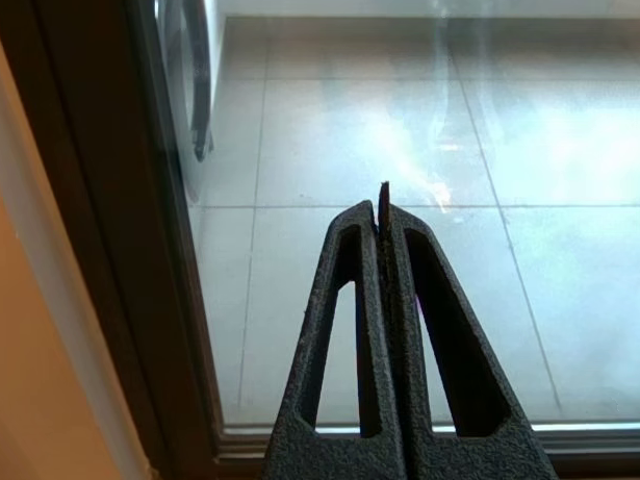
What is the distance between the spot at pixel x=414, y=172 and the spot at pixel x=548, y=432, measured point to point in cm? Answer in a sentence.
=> The straight-line distance between the spot at pixel x=414, y=172 and the spot at pixel x=548, y=432 is 60.0 centimetres.
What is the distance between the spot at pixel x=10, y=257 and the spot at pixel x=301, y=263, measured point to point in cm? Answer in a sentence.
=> The straight-line distance between the spot at pixel x=10, y=257 and the spot at pixel x=301, y=263 is 34.2 centimetres.
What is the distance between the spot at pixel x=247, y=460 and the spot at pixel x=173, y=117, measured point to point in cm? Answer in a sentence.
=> The straight-line distance between the spot at pixel x=247, y=460 and the spot at pixel x=173, y=117 is 62.6 centimetres.
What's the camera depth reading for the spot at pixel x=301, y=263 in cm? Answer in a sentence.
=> The spot at pixel x=301, y=263 is at a depth of 81.0 centimetres.
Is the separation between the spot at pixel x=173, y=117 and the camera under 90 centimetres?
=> yes
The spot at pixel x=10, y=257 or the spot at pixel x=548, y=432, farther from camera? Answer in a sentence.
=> Between the spot at pixel x=10, y=257 and the spot at pixel x=548, y=432, the greater distance from the camera belongs to the spot at pixel x=548, y=432.
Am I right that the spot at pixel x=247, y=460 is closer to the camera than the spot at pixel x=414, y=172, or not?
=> no
